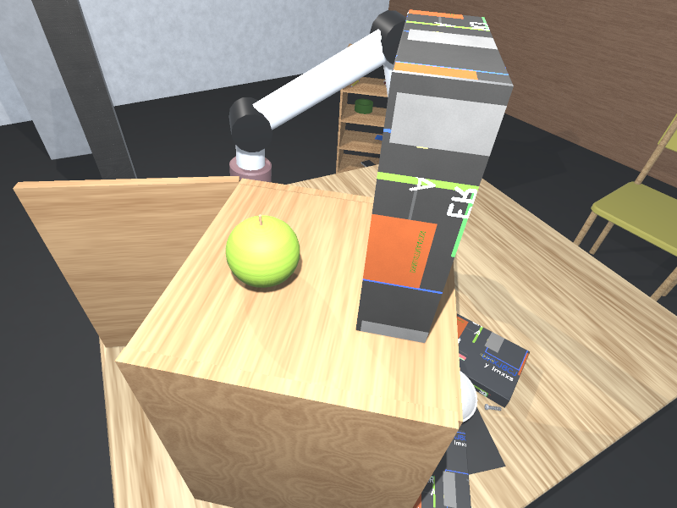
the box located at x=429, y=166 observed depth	231 mm
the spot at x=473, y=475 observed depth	575 mm
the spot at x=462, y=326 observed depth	746 mm
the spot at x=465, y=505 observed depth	484 mm
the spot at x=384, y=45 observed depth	581 mm
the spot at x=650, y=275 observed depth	2127 mm
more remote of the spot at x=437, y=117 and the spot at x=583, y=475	The spot at x=583, y=475
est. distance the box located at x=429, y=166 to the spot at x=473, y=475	529 mm
